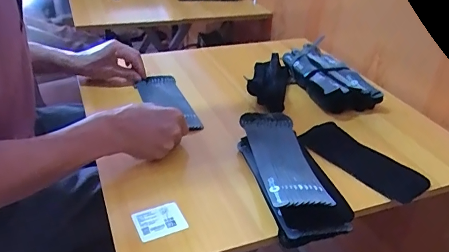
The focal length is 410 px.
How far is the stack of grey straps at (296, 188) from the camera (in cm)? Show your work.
Opposite edges: (262, 113), (318, 240)
Actual span ≈ 19.5 cm
Apparent span = √((318 - 262)² + (240 - 113)²) = 139 px
Depth = focal length × actual span / apparent span = 410 × 19.5 / 139 = 57.5 cm
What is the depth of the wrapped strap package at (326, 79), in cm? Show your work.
Opposite edges: (297, 48), (362, 111)
Actual span ≈ 19.1 cm
Apparent span = √((362 - 297)² + (111 - 48)²) = 91 px
Depth = focal length × actual span / apparent span = 410 × 19.1 / 91 = 86.1 cm
